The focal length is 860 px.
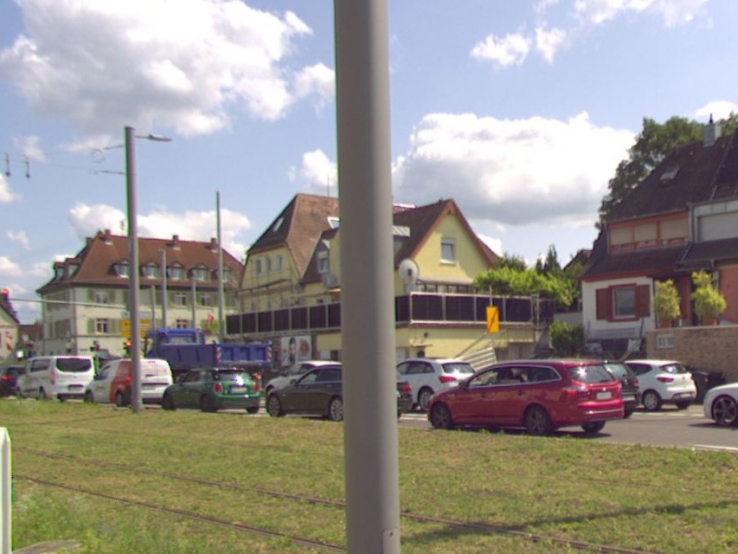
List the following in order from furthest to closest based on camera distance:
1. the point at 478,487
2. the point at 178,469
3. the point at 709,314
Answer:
the point at 709,314 > the point at 178,469 > the point at 478,487

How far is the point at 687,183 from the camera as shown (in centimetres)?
3685

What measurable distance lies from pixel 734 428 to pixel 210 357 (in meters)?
24.1

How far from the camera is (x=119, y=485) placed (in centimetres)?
1279

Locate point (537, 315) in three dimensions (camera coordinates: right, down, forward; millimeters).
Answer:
(8423, 1831, 42440)

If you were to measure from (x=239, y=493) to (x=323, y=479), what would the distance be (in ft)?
4.44

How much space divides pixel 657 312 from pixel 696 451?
1767cm

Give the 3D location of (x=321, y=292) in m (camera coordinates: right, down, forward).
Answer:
(-2.74, 0.94, 54.79)

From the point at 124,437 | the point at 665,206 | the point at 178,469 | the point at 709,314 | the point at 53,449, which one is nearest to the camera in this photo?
the point at 178,469

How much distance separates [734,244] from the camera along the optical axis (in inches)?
1259

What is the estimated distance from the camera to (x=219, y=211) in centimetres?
5361

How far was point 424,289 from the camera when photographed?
45565 mm

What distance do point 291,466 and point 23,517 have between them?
5321 mm

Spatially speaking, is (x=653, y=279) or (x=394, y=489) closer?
(x=394, y=489)

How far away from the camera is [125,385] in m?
32.6

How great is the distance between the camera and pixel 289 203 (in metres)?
62.6

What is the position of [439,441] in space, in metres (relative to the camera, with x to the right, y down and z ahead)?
(1.33, 3.00, 16.09)

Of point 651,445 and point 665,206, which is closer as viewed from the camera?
point 651,445

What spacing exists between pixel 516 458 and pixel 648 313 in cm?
2335

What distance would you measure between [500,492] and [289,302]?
4806 centimetres

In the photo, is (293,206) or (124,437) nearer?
(124,437)

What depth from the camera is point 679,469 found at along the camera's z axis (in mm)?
11040

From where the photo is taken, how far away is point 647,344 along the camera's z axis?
29.1m
